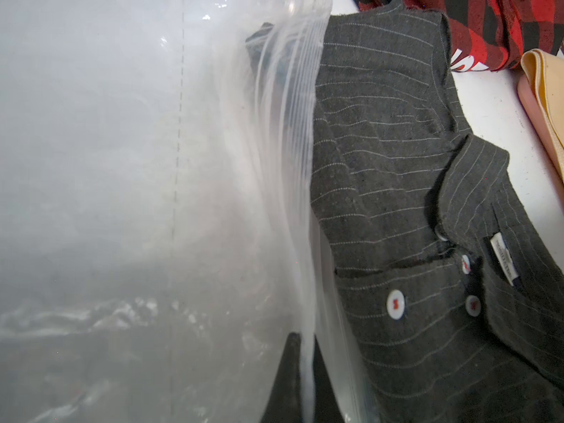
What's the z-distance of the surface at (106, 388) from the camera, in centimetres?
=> 10.6
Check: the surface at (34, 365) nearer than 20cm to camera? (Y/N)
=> Y
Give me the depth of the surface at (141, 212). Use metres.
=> 0.126
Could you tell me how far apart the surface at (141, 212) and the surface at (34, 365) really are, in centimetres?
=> 6.7
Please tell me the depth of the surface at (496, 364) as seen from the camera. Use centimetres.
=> 12.6
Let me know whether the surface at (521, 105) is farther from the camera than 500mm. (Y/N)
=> N
